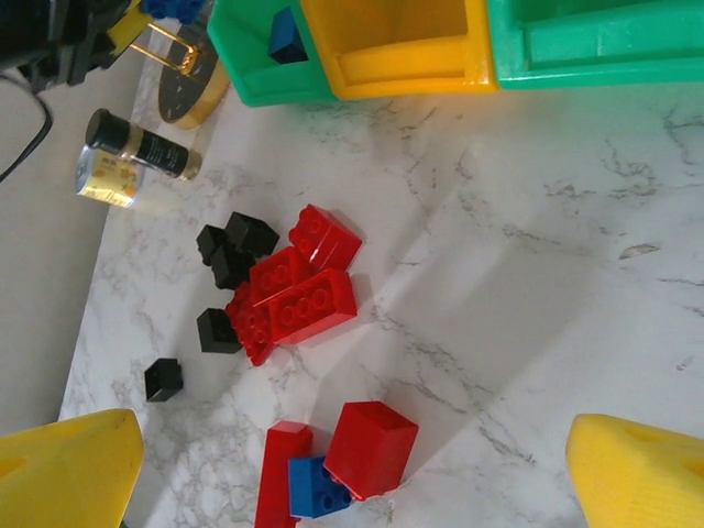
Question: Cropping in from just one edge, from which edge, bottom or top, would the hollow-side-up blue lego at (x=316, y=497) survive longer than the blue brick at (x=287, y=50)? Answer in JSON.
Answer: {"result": "top"}

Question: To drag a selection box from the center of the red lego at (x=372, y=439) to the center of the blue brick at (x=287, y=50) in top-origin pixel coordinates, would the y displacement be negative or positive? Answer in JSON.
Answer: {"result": "negative"}

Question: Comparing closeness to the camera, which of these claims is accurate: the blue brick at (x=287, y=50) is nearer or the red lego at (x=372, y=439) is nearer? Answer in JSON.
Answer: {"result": "the red lego is nearer"}

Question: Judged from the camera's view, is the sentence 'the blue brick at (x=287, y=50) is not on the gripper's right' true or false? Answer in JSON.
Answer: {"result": "true"}

